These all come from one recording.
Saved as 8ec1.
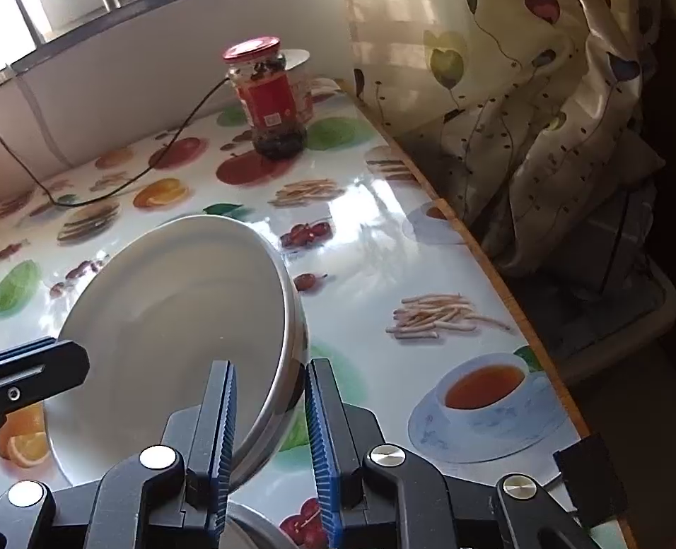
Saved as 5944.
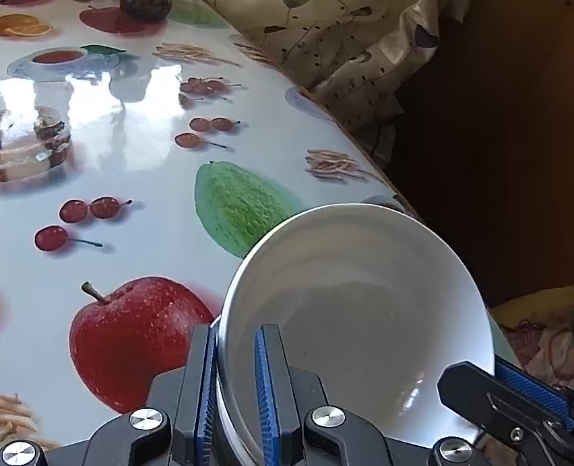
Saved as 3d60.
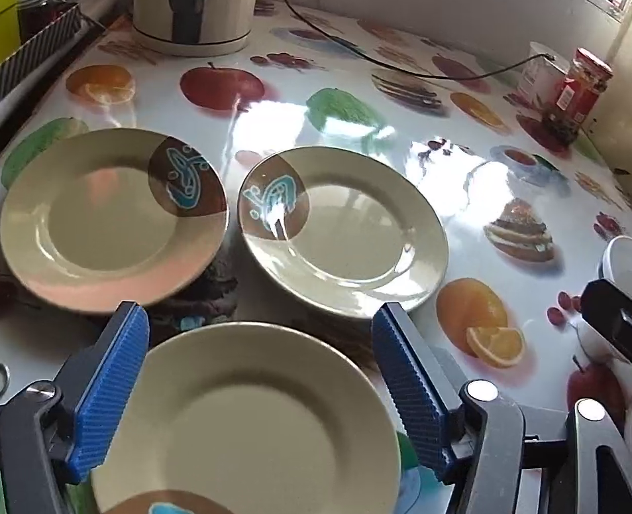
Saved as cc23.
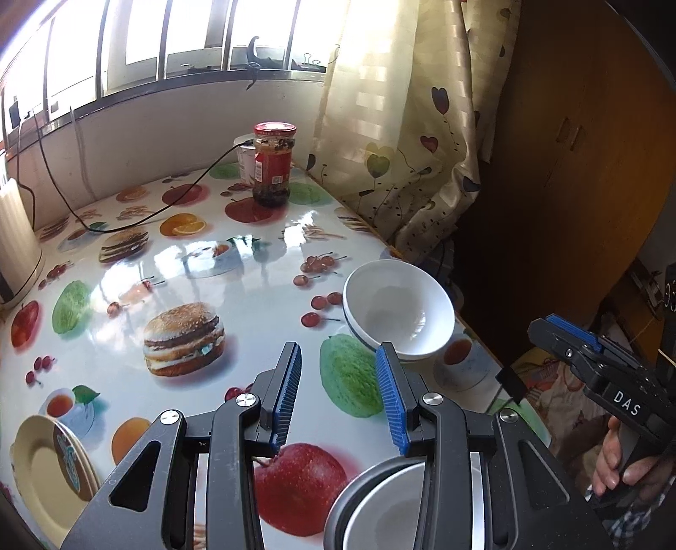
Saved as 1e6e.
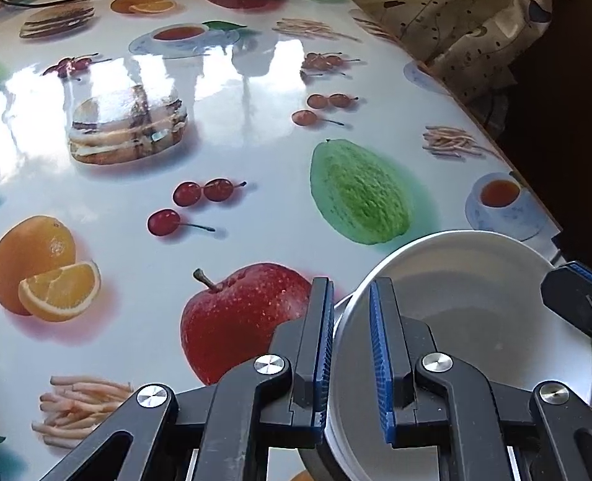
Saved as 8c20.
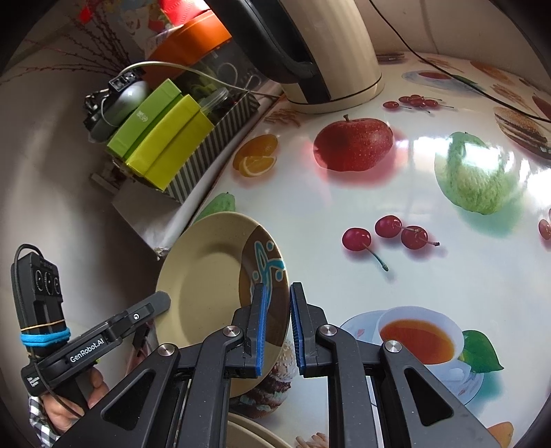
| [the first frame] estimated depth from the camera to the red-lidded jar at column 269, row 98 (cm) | 44.4 |
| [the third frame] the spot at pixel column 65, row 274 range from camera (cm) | 20.0 |
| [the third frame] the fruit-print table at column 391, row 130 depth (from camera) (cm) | 38.7 |
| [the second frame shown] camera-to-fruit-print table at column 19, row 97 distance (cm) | 27.6 |
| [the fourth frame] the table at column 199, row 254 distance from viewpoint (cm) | 31.4 |
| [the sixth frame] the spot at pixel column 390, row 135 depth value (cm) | 16.5 |
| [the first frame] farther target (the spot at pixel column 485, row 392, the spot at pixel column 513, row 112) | spot at pixel column 513, row 112 |
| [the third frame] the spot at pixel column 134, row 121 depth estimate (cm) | 30.0 |
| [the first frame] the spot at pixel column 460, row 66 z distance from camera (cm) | 46.4 |
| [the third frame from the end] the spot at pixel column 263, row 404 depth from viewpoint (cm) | 7.9 |
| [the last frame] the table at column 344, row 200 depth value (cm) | 16.1 |
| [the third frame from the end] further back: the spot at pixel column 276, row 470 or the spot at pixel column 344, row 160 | spot at pixel column 344, row 160 |
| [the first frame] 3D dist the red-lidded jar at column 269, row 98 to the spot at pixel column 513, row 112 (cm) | 30.9 |
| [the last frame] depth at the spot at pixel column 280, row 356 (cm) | 13.0 |
